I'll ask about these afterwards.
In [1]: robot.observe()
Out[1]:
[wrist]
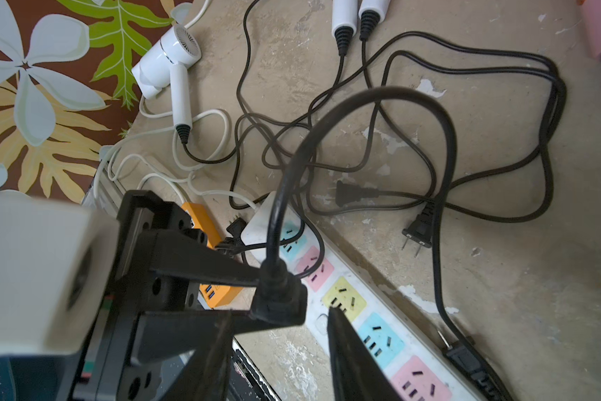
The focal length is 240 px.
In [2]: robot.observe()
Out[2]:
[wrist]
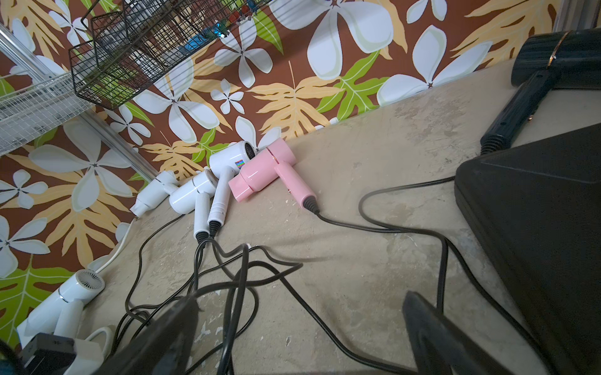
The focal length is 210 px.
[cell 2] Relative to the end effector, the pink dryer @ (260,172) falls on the left.
